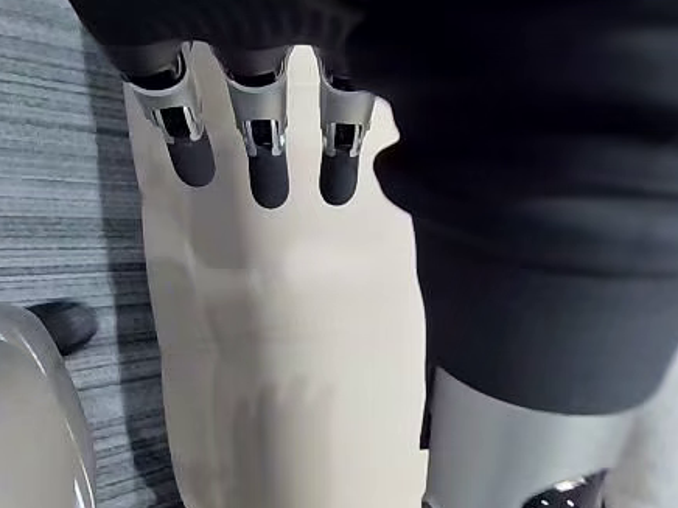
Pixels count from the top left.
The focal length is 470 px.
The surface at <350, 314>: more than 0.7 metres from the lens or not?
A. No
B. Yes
A
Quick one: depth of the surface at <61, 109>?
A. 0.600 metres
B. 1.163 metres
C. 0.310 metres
A
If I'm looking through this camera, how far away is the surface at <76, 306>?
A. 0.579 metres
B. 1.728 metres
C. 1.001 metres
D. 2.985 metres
A
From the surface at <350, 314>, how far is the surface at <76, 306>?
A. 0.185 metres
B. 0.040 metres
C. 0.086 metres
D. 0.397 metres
D
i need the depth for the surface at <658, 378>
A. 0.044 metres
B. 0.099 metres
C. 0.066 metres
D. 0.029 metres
C
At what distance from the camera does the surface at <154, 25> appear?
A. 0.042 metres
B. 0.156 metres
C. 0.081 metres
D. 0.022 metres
C
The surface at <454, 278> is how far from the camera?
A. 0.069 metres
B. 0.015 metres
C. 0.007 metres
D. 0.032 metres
A
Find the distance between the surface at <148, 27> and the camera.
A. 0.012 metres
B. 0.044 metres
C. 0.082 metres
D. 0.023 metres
C
